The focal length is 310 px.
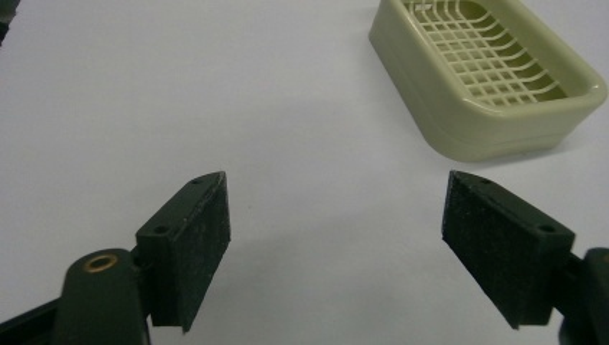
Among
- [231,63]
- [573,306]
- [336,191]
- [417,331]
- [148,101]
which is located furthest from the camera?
[231,63]

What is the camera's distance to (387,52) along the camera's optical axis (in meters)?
0.193

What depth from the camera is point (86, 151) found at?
14.7cm

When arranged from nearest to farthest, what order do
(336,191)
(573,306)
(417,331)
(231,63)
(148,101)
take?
(573,306)
(417,331)
(336,191)
(148,101)
(231,63)

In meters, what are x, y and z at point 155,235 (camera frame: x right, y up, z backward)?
(-0.031, -0.013, -0.064)

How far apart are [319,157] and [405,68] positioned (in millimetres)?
75

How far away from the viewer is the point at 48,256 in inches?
4.71

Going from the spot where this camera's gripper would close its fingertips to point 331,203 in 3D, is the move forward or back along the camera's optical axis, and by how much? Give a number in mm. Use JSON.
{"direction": "forward", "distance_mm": 29}

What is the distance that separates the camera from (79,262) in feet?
0.209

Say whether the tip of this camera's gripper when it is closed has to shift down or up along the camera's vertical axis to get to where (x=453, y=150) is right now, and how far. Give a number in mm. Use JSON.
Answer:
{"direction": "up", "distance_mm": 19}

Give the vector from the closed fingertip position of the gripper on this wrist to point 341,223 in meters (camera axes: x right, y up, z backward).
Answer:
(0.006, -0.015, -0.024)

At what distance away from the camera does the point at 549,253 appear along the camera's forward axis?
0.064 m

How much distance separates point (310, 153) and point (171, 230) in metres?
0.099

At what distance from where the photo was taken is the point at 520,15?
0.612ft

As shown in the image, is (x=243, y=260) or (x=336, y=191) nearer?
(x=243, y=260)

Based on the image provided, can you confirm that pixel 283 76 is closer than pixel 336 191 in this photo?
No

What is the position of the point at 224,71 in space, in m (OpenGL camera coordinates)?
(-0.047, 0.060, -0.185)

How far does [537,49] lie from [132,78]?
23.2 cm

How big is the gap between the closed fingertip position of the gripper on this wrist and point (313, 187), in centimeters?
3.3

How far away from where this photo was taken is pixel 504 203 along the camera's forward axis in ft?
0.249

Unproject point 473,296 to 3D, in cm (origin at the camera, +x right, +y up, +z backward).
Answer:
(6.8, -5.0, -12.4)

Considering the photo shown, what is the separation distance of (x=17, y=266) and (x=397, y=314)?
0.475ft

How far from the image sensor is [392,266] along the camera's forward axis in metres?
0.129

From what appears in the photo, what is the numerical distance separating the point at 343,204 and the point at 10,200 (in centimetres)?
14.3

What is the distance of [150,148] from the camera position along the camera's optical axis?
0.151 meters

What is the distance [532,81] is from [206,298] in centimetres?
20.3
